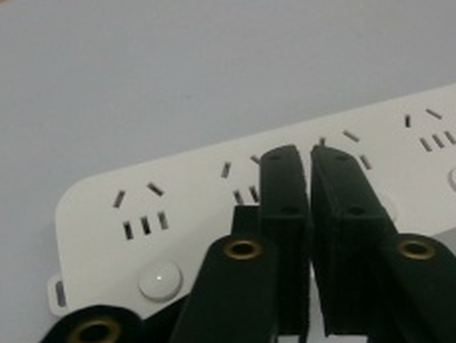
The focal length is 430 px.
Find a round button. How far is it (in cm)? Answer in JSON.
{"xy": [160, 280], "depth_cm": 14.5}
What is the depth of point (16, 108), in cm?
22.6
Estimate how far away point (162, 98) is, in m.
0.236
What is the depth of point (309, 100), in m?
0.242
